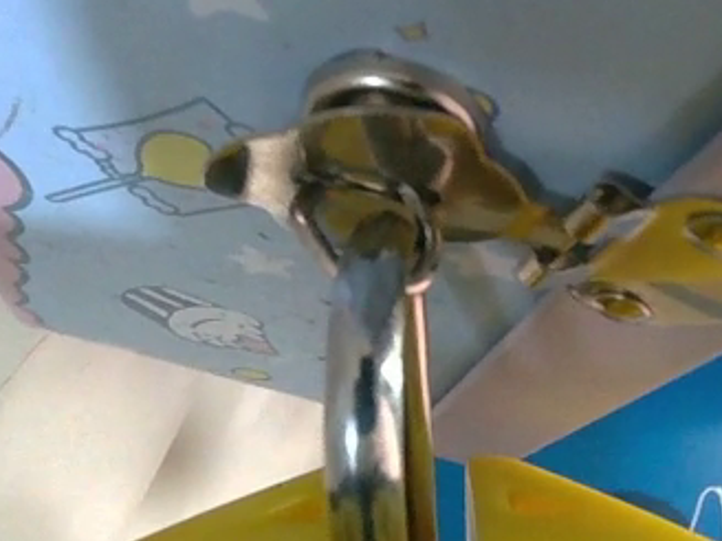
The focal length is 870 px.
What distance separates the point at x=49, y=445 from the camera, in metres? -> 0.262 metres
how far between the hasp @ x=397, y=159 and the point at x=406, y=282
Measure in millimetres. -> 9 millimetres
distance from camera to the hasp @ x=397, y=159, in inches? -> 2.5 inches
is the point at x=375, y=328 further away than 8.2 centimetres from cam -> No
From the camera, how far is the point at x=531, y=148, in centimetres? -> 6.0 centimetres
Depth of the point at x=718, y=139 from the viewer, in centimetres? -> 5.3 centimetres
